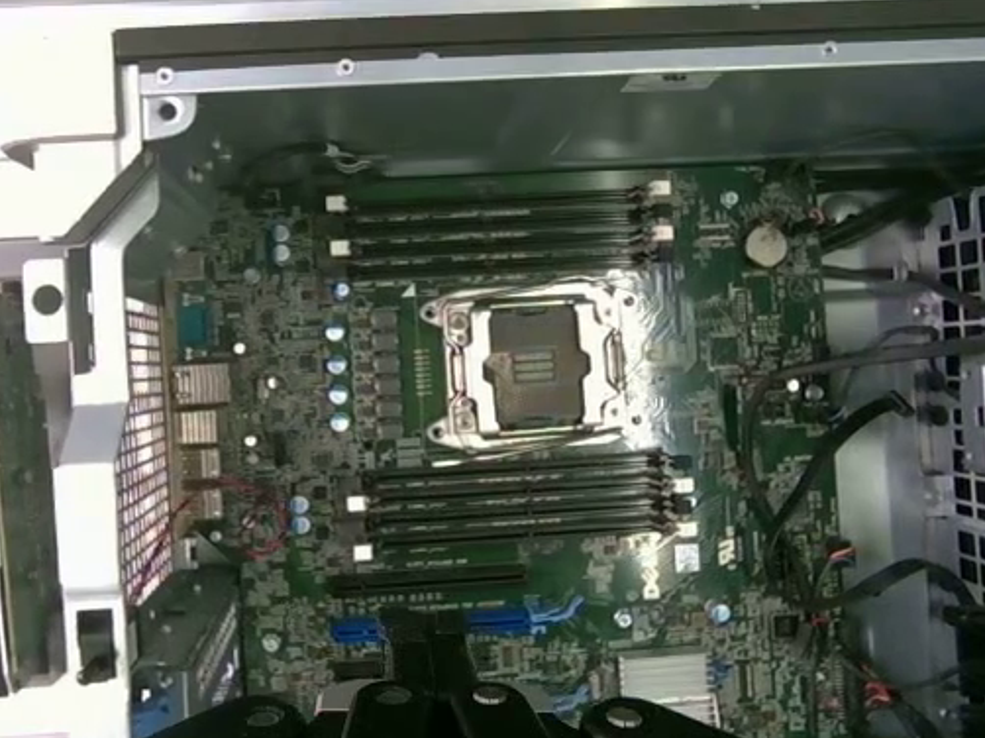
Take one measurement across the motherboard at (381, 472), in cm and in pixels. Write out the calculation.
Physical size ≈ 25.8 cm
Endpoints: (176, 478), (735, 462)
Size in pixels = √((735 - 176)² + (478 - 462)²) = 559 px
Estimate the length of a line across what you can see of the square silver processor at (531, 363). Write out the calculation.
Physical size ≈ 8.3 cm
Endpoints: (448, 371), (624, 356)
Size in pixels = √((624 - 448)² + (371 - 356)²) = 177 px
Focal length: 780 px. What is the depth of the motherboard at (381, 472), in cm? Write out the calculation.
Distance from the camera = focal length · physical size / size in pixels = 780 · 25.8 / 559 = 36.0 cm
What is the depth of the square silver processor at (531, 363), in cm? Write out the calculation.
Distance from the camera = focal length · physical size / size in pixels = 780 · 8.3 / 177 = 36.6 cm
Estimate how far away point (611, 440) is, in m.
0.362
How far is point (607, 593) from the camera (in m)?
0.362
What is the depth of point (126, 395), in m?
0.225
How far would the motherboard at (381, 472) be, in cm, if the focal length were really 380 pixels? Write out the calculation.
Distance from the camera = focal length · physical size / size in pixels = 380 · 25.8 / 559 = 17.5 cm
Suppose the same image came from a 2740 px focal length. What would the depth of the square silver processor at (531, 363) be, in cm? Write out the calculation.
Distance from the camera = focal length · physical size / size in pixels = 2740 · 8.3 / 177 = 128.5 cm
